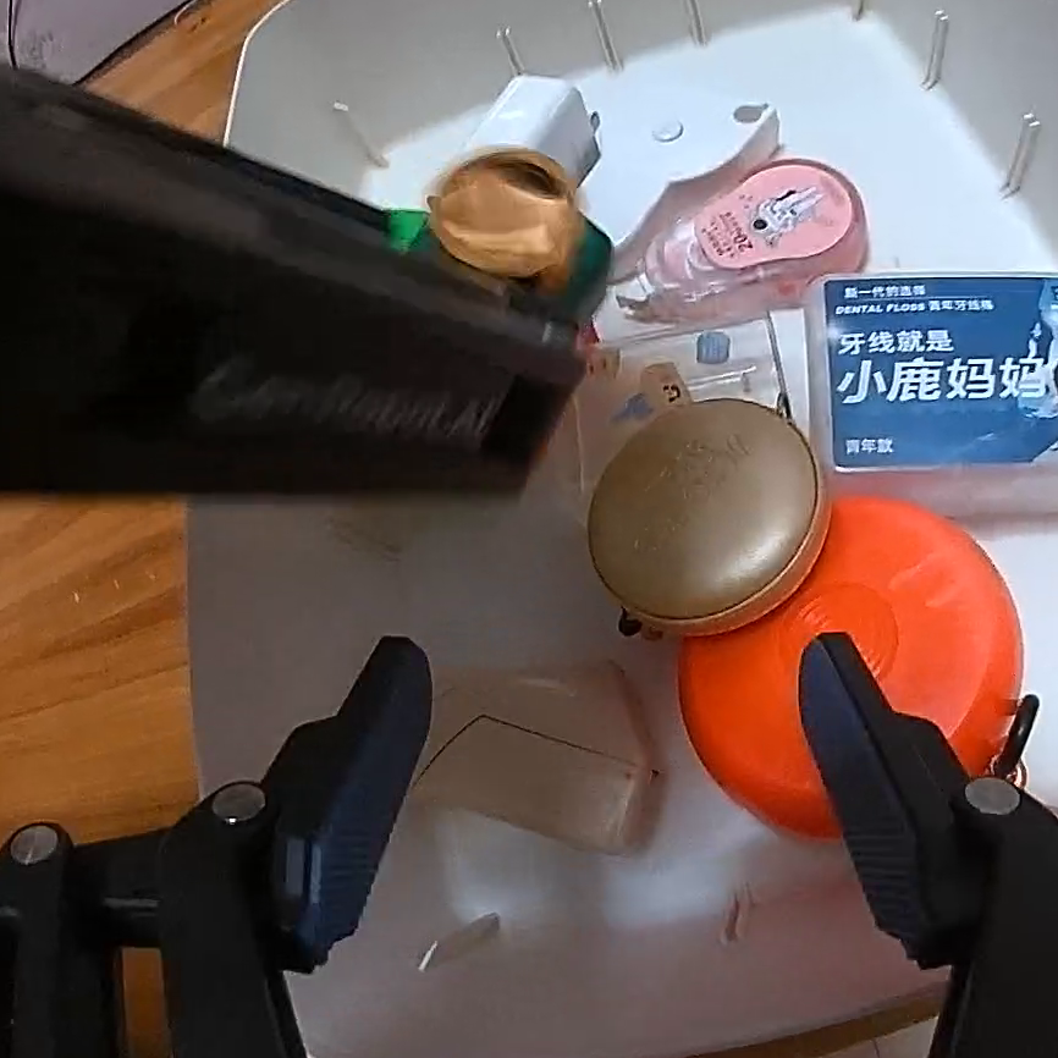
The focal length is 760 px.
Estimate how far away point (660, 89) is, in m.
0.268
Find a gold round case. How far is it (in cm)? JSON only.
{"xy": [705, 522], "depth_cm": 14.5}
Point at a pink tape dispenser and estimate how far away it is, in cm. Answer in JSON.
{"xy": [766, 229], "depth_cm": 21.3}
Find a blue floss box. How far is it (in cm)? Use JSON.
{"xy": [974, 375], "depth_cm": 16.5}
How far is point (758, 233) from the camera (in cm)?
21.3
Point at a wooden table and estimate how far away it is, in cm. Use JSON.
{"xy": [33, 632], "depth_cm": 24.5}
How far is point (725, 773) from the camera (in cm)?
14.3
